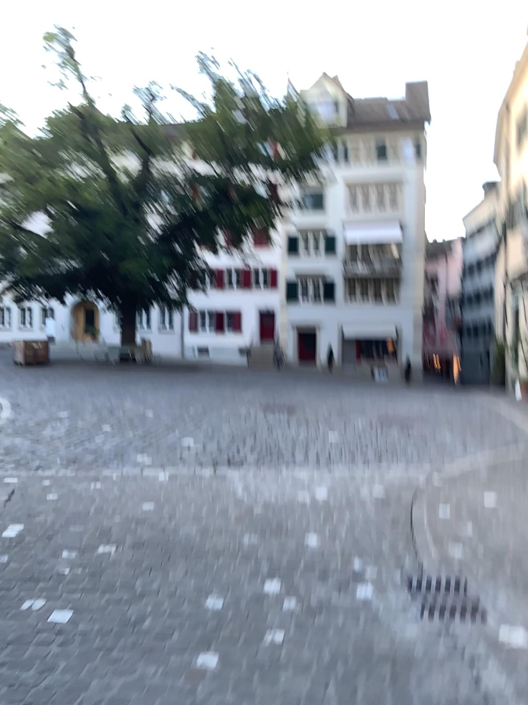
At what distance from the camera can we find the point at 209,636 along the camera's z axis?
8.66 feet

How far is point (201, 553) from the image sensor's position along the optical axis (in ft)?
11.8

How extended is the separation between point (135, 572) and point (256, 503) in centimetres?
143

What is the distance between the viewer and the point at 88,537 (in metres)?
3.80

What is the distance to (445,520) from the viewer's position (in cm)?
415

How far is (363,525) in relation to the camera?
4.09 meters

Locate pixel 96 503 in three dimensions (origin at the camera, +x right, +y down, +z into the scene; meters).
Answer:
(-1.27, 1.21, 4.47)

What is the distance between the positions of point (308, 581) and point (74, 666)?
4.38 feet

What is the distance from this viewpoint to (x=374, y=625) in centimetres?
278

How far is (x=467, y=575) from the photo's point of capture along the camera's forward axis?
333cm

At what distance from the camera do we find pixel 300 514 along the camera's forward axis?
4.31 metres

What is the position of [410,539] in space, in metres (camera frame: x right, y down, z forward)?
(0.96, 1.28, 3.86)

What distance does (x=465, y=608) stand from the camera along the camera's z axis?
116 inches

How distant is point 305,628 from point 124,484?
104 inches

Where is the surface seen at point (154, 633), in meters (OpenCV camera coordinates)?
(-0.49, 1.30, 2.65)
